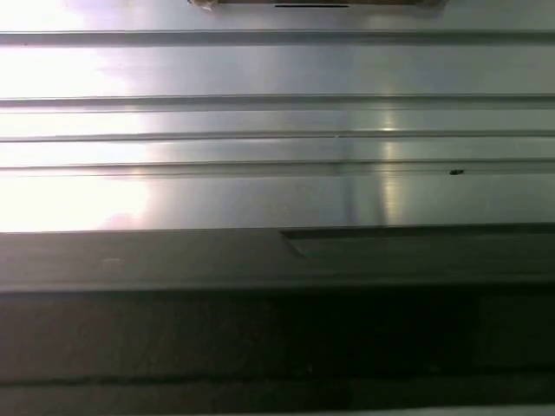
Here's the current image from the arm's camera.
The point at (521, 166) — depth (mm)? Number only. 219
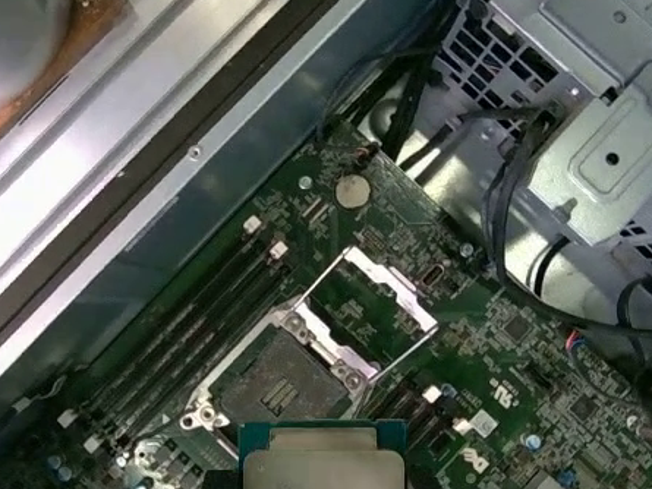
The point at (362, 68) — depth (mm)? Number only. 328
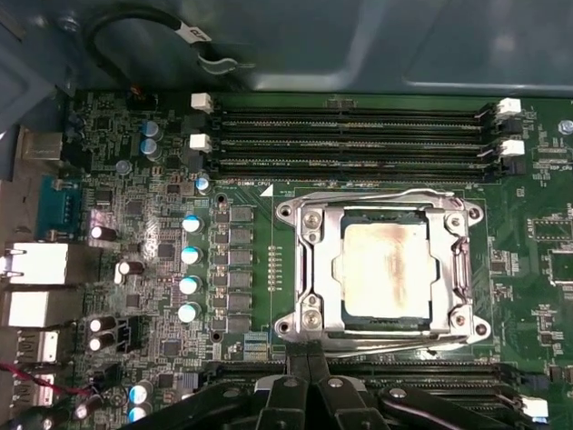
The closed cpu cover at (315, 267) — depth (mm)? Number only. 170
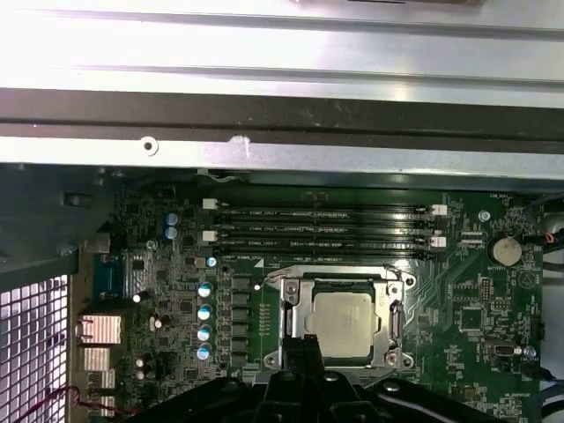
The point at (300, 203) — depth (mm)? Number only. 237
